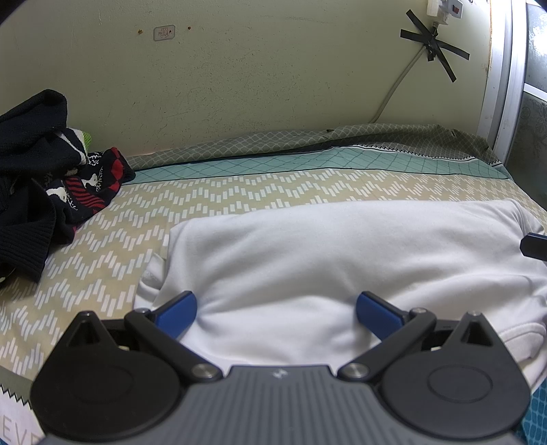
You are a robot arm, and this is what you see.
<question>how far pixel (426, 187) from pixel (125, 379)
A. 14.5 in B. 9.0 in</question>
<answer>A. 14.5 in</answer>
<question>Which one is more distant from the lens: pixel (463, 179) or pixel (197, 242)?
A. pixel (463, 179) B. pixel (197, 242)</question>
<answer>A. pixel (463, 179)</answer>
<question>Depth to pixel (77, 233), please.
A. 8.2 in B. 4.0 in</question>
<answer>A. 8.2 in</answer>
